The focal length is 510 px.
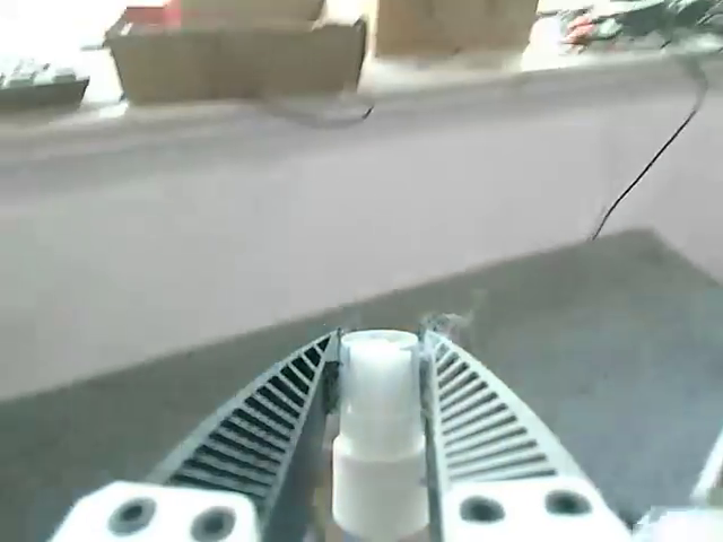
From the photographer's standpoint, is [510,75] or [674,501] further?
[510,75]

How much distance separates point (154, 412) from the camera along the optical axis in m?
0.494

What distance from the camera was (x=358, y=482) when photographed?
125mm

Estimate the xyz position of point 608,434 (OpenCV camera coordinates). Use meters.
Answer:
(0.233, 0.154, 0.482)

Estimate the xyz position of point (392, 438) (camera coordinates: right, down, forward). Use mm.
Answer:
(8, 41, 123)

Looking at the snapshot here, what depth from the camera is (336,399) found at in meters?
0.128

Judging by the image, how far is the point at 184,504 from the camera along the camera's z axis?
0.245 feet

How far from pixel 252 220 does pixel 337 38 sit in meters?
0.202

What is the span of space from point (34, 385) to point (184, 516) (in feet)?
1.728

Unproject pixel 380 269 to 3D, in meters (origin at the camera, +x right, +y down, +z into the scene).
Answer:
(0.023, -0.001, 0.614)

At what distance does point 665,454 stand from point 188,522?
0.514 meters

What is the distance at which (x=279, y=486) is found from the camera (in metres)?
0.085

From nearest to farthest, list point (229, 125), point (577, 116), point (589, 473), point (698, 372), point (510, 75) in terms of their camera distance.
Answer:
point (229, 125) < point (589, 473) < point (510, 75) < point (698, 372) < point (577, 116)

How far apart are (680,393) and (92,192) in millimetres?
592

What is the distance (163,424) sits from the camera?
1.591 ft

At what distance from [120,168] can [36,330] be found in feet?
0.579

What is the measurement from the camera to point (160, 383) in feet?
1.716

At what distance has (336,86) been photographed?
0.403 metres

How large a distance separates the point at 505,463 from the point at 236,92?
1.199ft

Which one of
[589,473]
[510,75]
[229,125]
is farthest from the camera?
[510,75]

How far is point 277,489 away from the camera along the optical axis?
3.34 inches

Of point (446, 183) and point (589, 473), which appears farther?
point (446, 183)

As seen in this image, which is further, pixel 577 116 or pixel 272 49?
pixel 577 116
